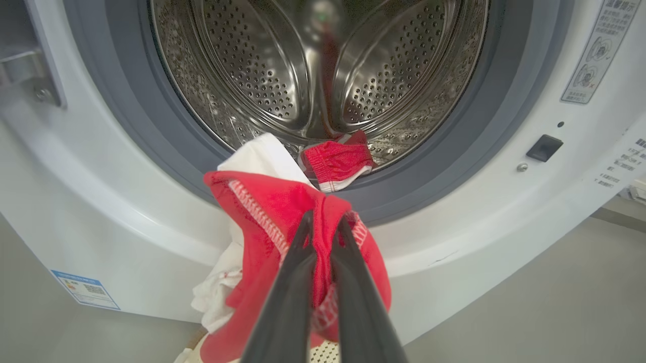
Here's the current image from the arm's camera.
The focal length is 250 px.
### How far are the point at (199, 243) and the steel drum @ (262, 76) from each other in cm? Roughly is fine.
38

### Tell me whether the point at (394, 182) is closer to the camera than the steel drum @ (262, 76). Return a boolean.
true

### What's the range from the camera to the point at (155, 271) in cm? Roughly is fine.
31

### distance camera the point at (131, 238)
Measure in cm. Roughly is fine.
26

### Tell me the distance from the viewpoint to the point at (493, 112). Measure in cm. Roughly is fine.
19

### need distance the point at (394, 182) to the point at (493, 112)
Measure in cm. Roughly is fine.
11

